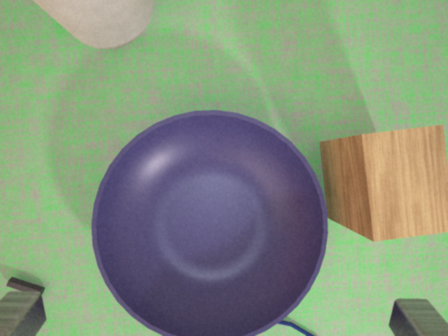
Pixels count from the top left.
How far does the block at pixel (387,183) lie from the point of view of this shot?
16.1 cm.
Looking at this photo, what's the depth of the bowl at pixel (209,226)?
22.1 cm.
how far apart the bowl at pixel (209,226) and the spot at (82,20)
14.8 cm.
